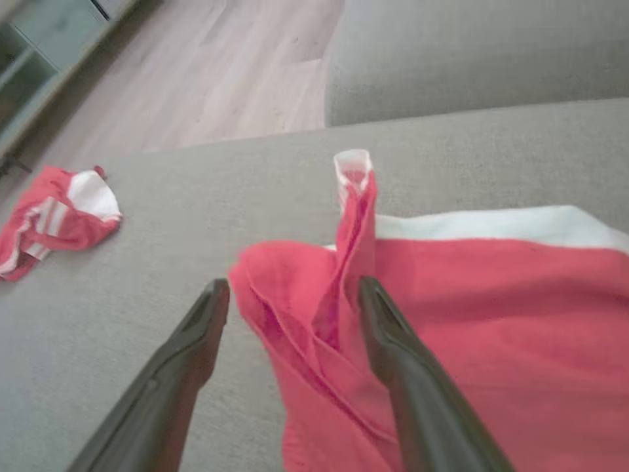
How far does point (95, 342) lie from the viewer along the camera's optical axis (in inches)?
9.50

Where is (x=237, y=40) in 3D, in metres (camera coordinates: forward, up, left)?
(1.423, 0.840, 0.332)

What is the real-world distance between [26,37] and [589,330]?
229.5 centimetres

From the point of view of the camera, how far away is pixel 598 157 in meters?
0.193

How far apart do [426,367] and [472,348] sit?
0.178ft

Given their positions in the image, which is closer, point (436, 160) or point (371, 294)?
point (371, 294)

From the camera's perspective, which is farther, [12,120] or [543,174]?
[12,120]

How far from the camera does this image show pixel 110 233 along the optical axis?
0.313 metres

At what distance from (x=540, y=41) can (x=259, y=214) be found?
302mm

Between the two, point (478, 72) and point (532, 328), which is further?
point (478, 72)

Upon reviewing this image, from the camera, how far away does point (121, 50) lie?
2.031m

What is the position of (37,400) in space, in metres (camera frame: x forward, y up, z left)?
(0.233, -0.135, 0.228)

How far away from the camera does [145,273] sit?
26.2 cm

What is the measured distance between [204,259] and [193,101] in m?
1.237

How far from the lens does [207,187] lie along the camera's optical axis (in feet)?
1.002

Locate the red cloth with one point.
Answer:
[353, 249]

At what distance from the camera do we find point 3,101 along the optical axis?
5.029 ft

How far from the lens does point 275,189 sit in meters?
0.268
